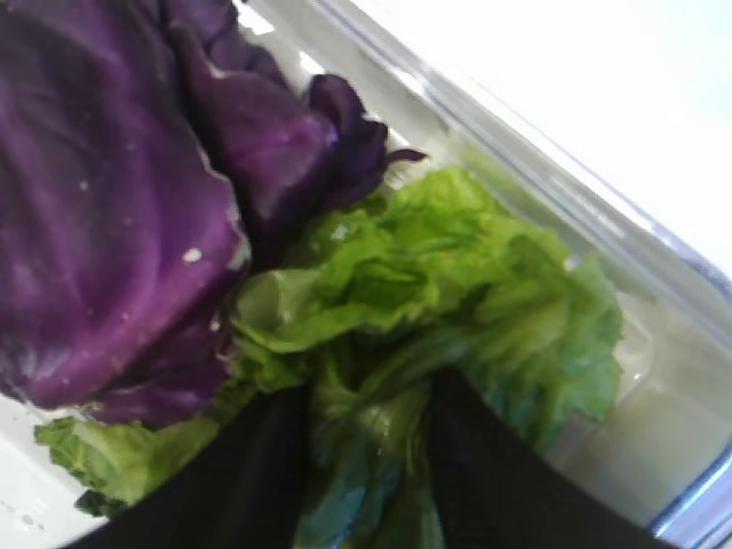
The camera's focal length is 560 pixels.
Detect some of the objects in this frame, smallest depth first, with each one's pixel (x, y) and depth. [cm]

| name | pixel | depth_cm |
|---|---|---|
| purple cabbage | [150, 151] | 10.3 |
| clear plastic container | [662, 458] | 14.0 |

